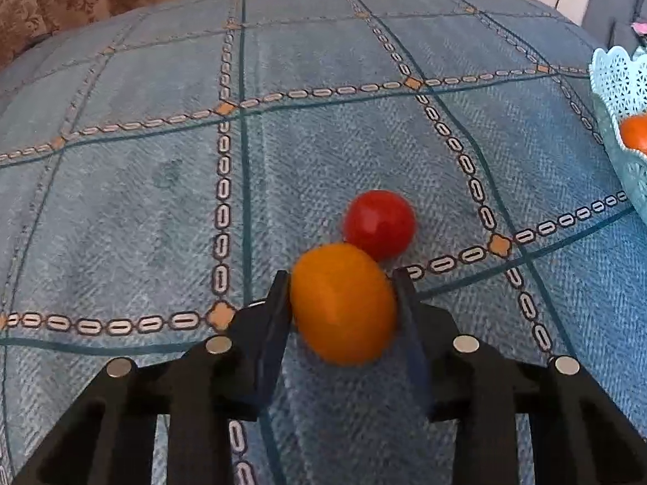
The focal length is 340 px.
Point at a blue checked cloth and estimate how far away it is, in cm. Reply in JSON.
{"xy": [127, 187], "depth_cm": 15.7}
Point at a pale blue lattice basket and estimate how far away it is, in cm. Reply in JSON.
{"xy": [625, 84], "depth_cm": 19.3}
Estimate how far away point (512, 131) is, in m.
0.195
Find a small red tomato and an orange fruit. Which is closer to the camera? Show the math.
Small red tomato: at (378, 223), depth ~ 12.9 cm
Orange fruit: at (341, 293), depth ~ 10.2 cm
Comparison: 10.2 < 12.9
Closer to the camera: orange fruit
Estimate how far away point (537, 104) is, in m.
0.214
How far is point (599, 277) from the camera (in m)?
0.133
